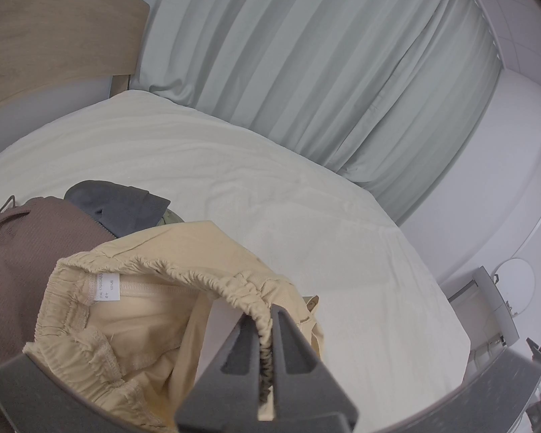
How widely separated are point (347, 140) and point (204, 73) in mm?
1008

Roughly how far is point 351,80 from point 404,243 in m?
1.069

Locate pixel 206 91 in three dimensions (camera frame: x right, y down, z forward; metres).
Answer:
(-0.345, -0.695, 0.799)

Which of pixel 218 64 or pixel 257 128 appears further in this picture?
pixel 257 128

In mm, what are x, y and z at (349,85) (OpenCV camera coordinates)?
(504, -822, 885)

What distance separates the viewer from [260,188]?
484 mm

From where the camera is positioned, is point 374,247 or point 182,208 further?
point 374,247

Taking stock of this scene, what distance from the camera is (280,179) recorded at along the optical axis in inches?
24.10

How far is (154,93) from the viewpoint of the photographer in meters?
0.693

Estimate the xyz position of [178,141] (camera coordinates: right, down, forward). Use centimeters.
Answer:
(-27.3, -22.5, 45.2)

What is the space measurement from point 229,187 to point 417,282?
2.743 feet

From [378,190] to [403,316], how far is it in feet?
4.755

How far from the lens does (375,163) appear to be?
50.33 inches

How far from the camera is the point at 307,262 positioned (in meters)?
0.352

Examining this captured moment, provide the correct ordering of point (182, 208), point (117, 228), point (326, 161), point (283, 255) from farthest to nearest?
point (326, 161) → point (283, 255) → point (182, 208) → point (117, 228)

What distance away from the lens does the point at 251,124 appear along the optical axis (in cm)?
100.3

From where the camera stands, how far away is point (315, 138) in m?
1.147

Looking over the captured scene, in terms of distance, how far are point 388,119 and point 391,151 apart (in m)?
0.275

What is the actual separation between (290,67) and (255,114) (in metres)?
0.343

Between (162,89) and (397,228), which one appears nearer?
(162,89)

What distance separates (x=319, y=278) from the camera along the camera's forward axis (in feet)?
1.088

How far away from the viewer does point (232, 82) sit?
0.806 metres

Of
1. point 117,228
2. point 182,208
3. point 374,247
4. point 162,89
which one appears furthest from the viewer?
point 162,89
